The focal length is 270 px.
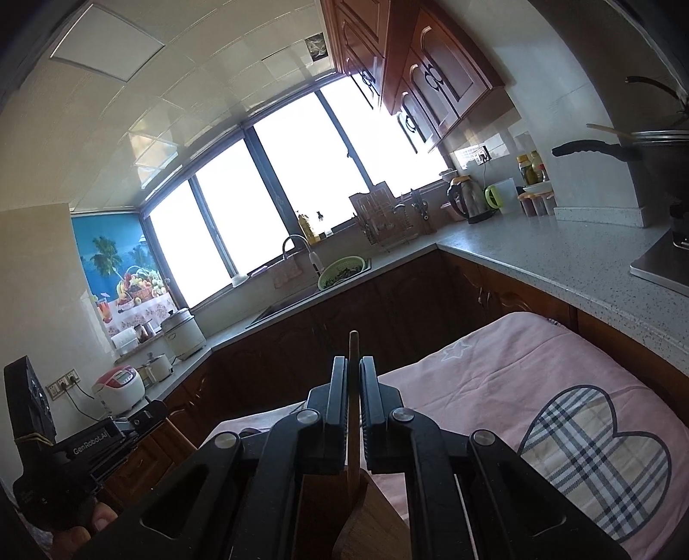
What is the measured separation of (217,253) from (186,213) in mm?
494

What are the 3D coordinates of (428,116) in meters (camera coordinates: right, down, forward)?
(0.439, -0.995, 1.185)

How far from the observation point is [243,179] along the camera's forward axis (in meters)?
1.929

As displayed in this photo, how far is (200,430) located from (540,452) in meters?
1.450

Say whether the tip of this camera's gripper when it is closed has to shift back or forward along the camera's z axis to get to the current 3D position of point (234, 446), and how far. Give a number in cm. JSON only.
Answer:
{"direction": "back", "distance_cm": 6.8}

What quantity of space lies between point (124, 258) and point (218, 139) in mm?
1270

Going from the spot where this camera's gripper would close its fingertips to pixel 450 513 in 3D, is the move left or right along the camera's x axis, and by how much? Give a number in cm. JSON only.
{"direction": "right", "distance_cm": 2.1}

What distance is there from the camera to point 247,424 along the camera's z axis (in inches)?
20.22

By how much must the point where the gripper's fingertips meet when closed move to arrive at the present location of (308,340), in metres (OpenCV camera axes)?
(-0.233, 0.213, 1.324)

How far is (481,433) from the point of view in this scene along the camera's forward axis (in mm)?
64

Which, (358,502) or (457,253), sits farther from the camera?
(457,253)

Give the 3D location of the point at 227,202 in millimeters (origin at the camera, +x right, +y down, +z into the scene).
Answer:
(-1039, -788, 1978)

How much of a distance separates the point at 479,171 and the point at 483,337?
5.094ft

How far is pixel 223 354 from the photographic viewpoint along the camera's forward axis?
4.889 ft

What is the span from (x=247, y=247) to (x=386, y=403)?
7.287 feet

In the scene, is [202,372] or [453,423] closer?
[453,423]

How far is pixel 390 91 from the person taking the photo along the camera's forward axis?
4.099 ft

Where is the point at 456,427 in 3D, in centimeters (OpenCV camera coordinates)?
(13.1, 16.1, 27.7)

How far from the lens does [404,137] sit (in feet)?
6.015

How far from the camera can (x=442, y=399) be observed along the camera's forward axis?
0.337 m

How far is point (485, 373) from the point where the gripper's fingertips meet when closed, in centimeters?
29.3

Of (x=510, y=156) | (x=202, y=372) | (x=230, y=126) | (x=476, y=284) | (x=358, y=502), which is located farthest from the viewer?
(x=230, y=126)

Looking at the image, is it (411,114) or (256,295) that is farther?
(256,295)

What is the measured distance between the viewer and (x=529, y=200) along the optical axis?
780 millimetres

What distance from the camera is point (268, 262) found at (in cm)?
203.1

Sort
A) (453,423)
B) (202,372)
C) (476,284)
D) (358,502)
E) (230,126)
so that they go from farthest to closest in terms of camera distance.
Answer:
(230,126)
(202,372)
(476,284)
(453,423)
(358,502)

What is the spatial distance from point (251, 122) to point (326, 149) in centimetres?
69.4
